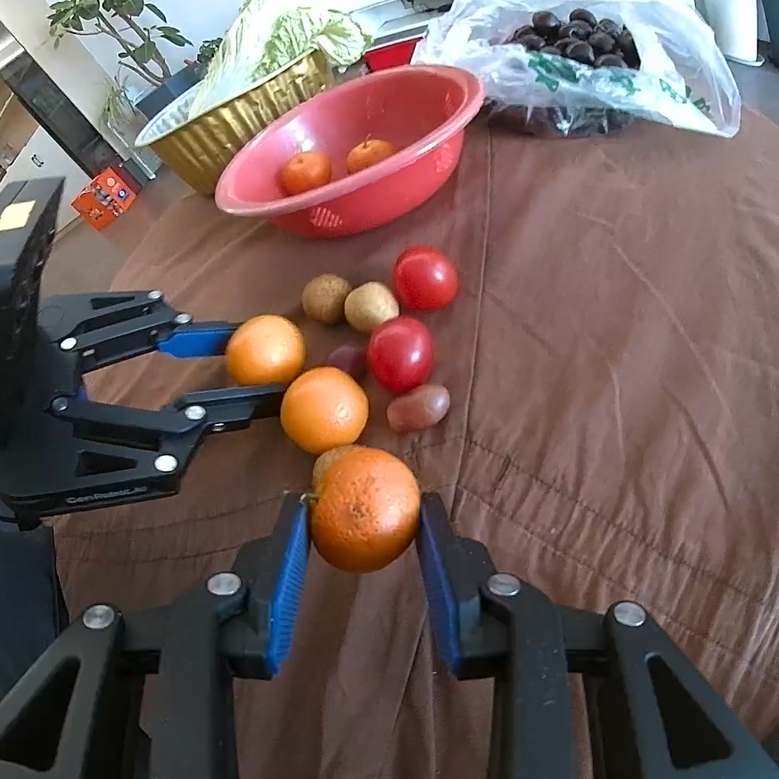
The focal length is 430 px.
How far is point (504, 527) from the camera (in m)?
0.140
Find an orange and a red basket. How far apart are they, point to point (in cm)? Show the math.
Orange: at (323, 411), depth ≈ 16.5 cm
Red basket: at (415, 106), depth ≈ 27.4 cm
Gap in the image plane ≈ 23.8 cm
Depth gap = 27.4 - 16.5 = 10.9 cm
Straight-line distance = √(gap in the image plane² + depth gap²) = √(23.8² + 10.9²) = 26.2 cm
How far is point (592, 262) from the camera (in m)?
0.178
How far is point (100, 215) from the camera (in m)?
2.339
